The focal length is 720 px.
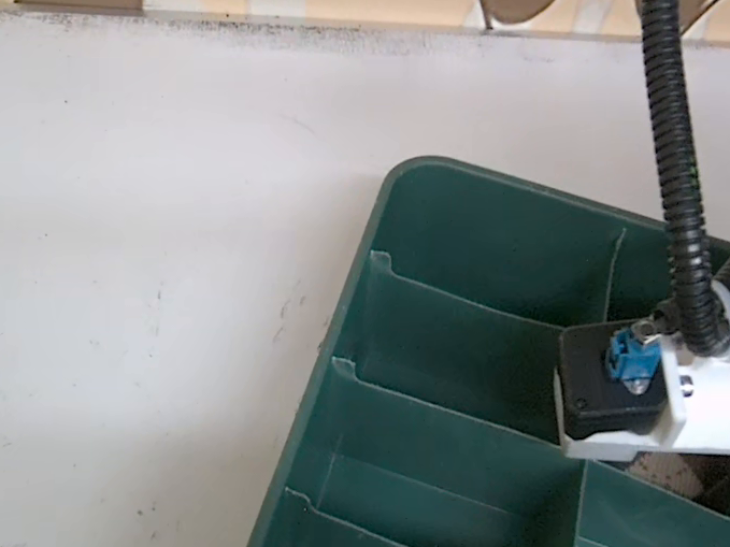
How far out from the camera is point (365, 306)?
34.5 cm

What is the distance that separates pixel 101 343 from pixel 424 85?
0.293 m

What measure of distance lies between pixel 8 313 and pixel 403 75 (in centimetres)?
31.5

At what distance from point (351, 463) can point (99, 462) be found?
124 millimetres

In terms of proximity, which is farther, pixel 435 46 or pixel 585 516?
pixel 435 46

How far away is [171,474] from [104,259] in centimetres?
13.7

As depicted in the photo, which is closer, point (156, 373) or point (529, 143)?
point (156, 373)

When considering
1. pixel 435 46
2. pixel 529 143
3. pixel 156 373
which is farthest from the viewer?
pixel 435 46

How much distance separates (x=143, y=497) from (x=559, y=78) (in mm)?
415

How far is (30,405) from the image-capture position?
1.159 feet

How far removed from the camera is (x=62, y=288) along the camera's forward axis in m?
0.401

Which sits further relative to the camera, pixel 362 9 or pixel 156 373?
pixel 362 9

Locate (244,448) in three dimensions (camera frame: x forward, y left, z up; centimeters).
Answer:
(35.3, 6.2, -8.4)

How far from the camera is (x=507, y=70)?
0.568 metres

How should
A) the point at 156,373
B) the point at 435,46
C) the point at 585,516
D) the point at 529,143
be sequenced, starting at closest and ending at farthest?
the point at 585,516, the point at 156,373, the point at 529,143, the point at 435,46

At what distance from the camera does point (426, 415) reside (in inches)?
12.00

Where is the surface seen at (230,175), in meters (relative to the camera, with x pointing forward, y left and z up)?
(0.469, 0.087, 0.055)

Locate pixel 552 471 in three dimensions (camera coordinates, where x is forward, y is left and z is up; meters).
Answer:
(0.304, -0.080, -0.081)

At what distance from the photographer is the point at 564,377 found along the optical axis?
24.3cm

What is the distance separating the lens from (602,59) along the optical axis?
590 millimetres

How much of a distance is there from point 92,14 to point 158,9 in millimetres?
50

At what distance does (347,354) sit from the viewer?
1.071 ft

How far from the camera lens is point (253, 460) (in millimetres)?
349
